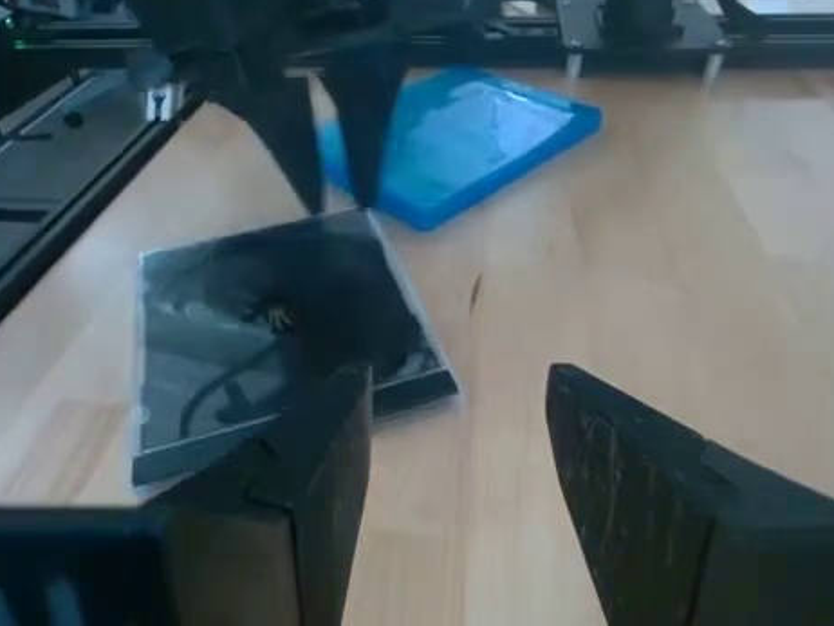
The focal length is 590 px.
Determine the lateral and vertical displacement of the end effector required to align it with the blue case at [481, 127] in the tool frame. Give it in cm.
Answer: 3.5 cm right and 2.8 cm up
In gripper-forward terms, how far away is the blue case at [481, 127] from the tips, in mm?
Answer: 309 mm
